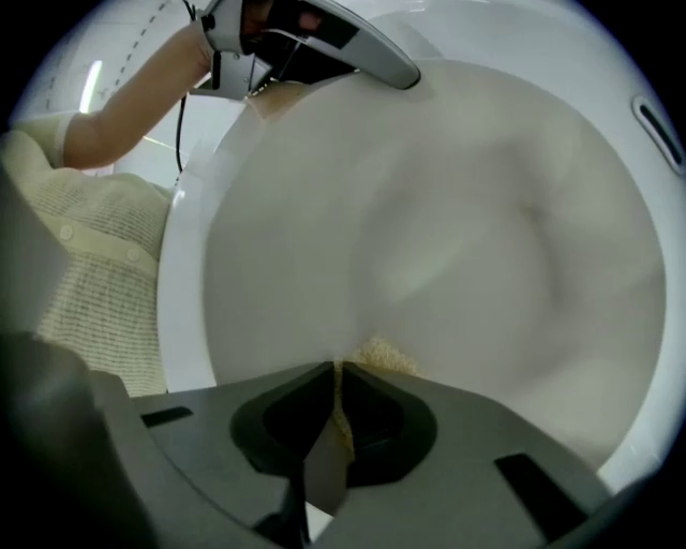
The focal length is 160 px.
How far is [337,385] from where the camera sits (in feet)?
0.336

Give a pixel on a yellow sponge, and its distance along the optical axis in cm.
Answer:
(384,355), 11.8 cm

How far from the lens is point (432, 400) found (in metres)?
0.051

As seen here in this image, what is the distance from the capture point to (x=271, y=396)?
5.6cm

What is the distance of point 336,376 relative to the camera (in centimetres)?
10.5

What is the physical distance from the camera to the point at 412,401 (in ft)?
0.175

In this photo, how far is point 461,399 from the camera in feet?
0.154

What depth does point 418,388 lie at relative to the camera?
6.5 centimetres

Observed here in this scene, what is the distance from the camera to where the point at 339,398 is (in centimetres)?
10.1
